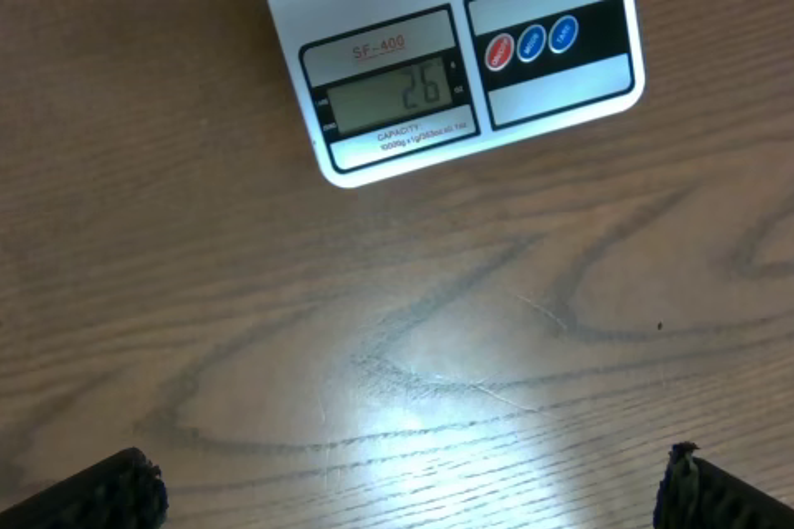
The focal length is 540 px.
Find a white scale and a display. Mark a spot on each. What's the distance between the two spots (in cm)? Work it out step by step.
White scale: at (435, 80), depth ~ 23.4 cm
Display: at (405, 92), depth ~ 23.4 cm
Offset in the image plane ~ 1.4 cm
Depth offset = 23.4 - 23.4 = 0.0 cm
Distance = sqrt(offset in the image plane**2 + depth offset**2) = sqrt(1.4**2 + 0.0**2) = 1.4 cm
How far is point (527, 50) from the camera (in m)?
0.233
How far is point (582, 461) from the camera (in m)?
0.285
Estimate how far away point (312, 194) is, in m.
0.258
